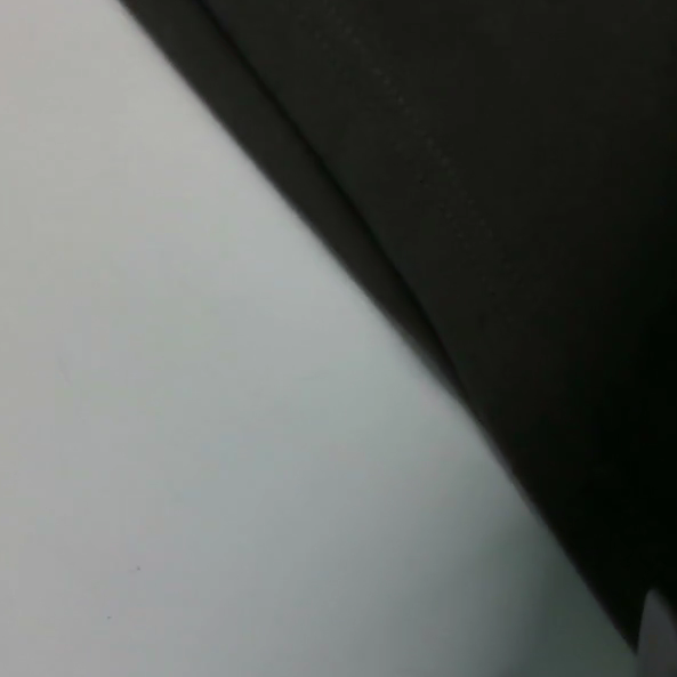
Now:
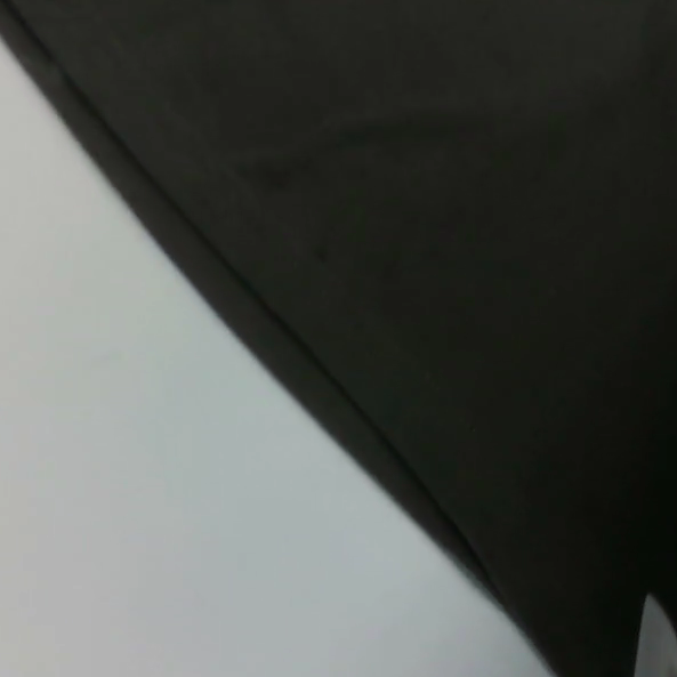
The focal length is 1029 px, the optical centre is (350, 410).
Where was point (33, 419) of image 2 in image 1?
out of view
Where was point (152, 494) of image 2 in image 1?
out of view
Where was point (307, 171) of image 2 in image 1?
out of view
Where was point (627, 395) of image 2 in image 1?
[646, 130]
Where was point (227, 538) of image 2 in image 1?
[104, 288]
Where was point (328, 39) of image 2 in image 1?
out of view
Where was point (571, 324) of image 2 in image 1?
[584, 25]
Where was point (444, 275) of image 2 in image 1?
out of view
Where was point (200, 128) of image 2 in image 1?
out of view
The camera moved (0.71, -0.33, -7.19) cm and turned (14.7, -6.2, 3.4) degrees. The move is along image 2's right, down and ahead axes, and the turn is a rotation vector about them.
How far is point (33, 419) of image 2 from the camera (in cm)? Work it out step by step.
Same point in image 1: out of view, so can't triangulate
Depth: about 30.9 cm
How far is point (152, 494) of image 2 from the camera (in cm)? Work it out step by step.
Same point in image 1: out of view, so can't triangulate
Depth: about 30.0 cm
